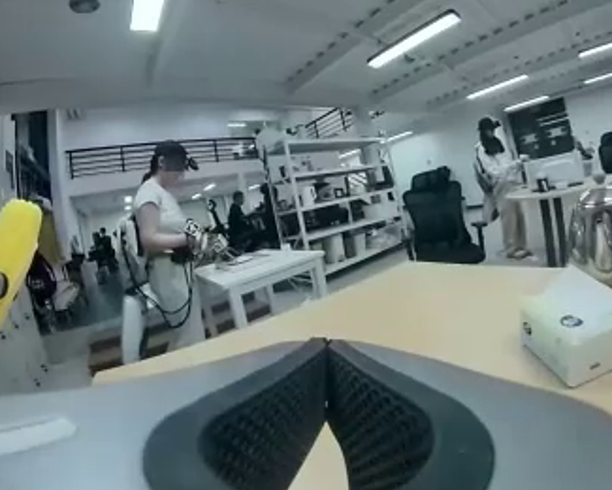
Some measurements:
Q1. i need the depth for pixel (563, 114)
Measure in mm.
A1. 3493 mm.

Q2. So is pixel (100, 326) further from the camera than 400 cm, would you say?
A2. no

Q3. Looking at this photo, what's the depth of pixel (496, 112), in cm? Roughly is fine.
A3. It's about 400 cm away.

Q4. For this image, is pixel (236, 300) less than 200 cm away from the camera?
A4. yes

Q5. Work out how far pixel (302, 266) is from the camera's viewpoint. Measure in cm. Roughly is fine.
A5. Roughly 153 cm.

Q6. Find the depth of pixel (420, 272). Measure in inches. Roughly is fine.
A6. Its depth is about 34 in.

